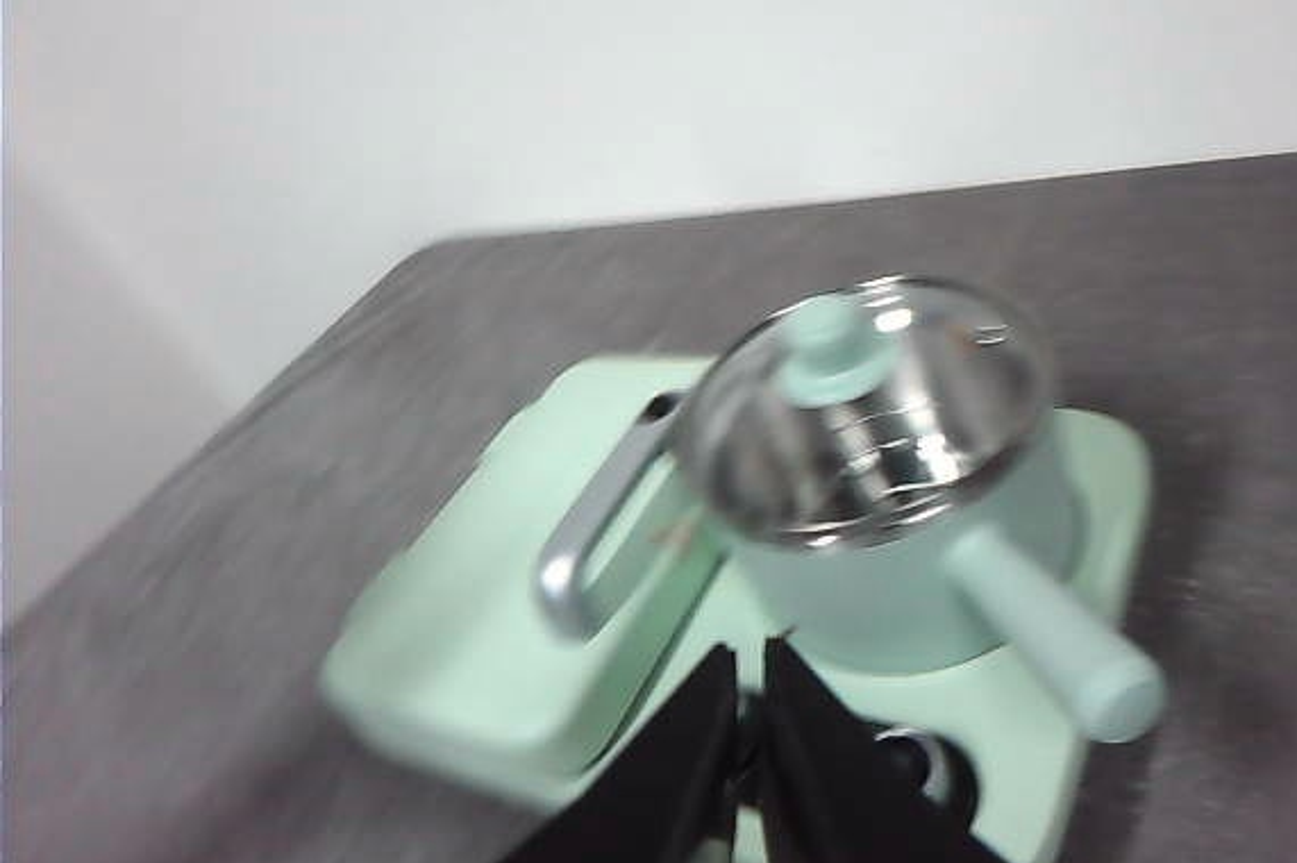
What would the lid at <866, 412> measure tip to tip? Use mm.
approximately 150 millimetres
